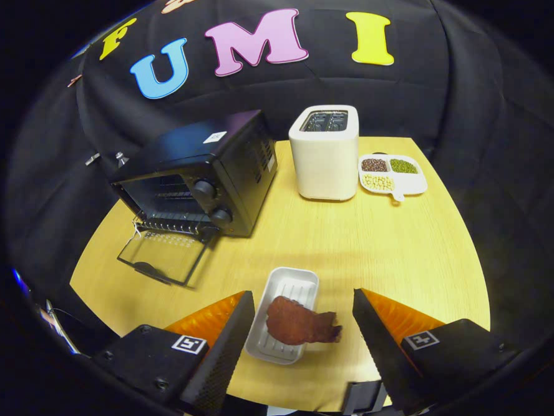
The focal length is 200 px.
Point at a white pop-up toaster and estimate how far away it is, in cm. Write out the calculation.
Position in the image: (325, 156)
Edges: (292, 153), (358, 153)
Size in pixels = 358 - 292 = 66 px
Real size ≈ 11.6 cm
Distance = focal length · real size / size in pixels = 200 · 11.6 / 66 = 35.2 cm
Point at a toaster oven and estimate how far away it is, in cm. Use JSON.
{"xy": [194, 178], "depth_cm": 27.0}
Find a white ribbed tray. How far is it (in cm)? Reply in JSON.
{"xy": [284, 291], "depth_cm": 26.9}
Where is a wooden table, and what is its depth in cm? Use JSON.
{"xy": [395, 247], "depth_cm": 30.4}
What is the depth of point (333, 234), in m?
0.35
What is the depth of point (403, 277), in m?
0.26
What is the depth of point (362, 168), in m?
0.44
